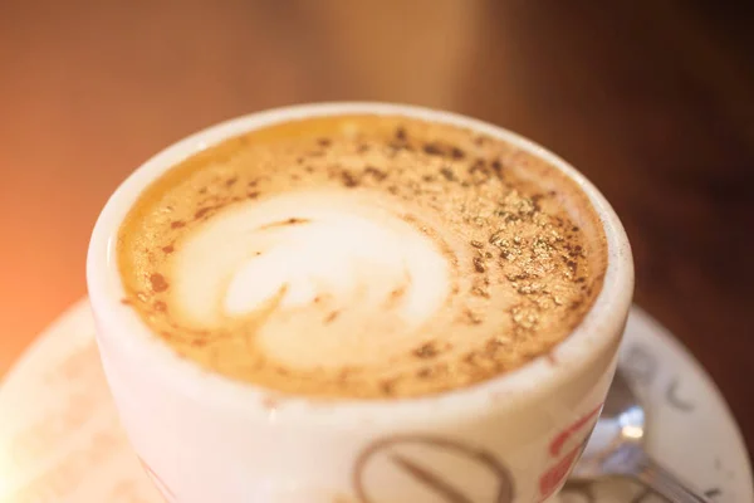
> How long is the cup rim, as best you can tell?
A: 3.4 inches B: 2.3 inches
A: 3.4 inches
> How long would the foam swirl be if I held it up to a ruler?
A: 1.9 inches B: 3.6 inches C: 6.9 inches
A: 1.9 inches
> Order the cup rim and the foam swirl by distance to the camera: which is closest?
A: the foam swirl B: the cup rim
B: the cup rim
